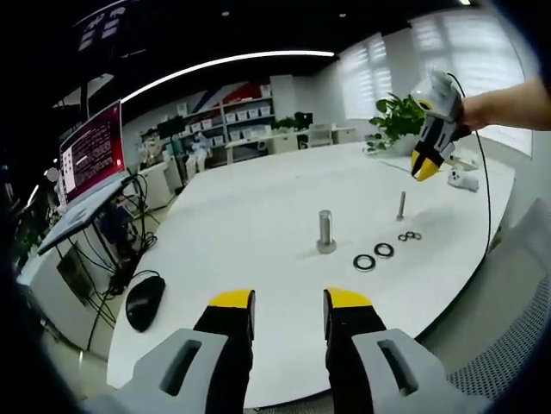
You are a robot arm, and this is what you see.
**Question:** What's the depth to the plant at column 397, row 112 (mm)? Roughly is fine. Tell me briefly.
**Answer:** The camera is 738 millimeters from the plant at column 397, row 112.

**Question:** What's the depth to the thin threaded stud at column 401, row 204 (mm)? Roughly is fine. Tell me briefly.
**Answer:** The camera is 316 millimeters from the thin threaded stud at column 401, row 204.

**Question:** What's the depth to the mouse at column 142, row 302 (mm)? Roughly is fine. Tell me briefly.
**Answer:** The camera is 190 millimeters from the mouse at column 142, row 302.

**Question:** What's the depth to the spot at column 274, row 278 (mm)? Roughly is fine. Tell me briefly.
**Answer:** The camera is 259 millimeters from the spot at column 274, row 278.

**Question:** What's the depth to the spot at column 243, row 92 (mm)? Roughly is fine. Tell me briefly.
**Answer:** The camera is 4785 millimeters from the spot at column 243, row 92.

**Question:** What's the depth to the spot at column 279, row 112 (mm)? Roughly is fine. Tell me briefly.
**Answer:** The camera is 5213 millimeters from the spot at column 279, row 112.

